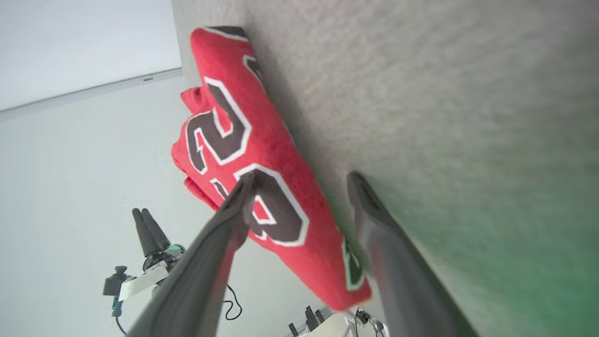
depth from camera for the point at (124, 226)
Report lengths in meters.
About 0.820 m
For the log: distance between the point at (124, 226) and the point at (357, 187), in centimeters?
About 100.9 cm
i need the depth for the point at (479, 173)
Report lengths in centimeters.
About 6.2 cm
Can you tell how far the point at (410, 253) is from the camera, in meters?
About 0.066 m
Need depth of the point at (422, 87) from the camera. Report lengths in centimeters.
About 6.5 cm
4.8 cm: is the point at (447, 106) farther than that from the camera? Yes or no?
Yes
